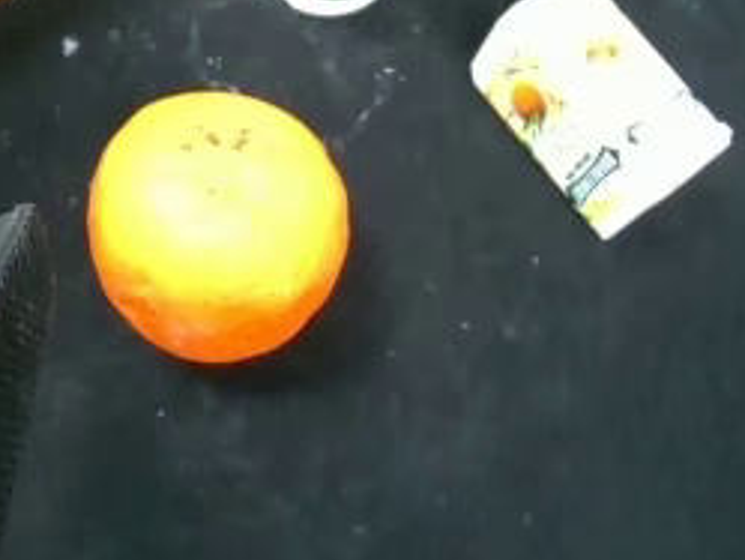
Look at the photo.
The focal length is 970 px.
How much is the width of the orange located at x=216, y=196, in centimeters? Roughly 6.7 centimeters
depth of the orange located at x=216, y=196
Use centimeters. Roughly 24.2 centimeters
